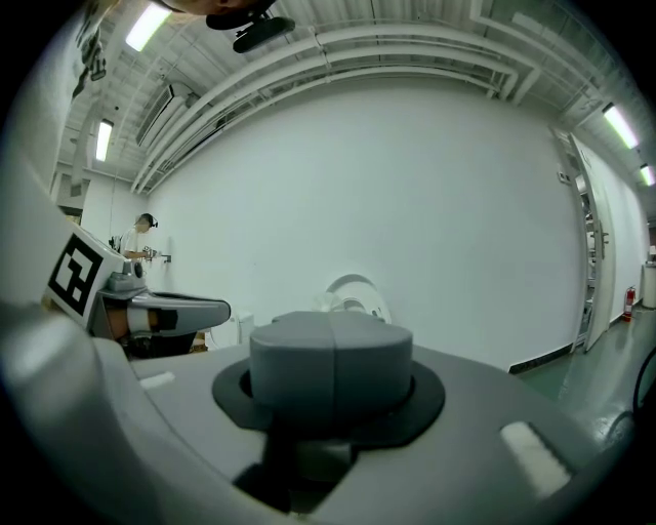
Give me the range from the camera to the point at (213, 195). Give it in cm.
120 cm
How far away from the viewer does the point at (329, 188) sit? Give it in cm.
88 cm
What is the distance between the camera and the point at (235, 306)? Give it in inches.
41 in
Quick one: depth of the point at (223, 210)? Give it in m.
1.14 m
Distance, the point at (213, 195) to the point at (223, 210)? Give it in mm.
282 mm
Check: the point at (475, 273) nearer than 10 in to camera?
No
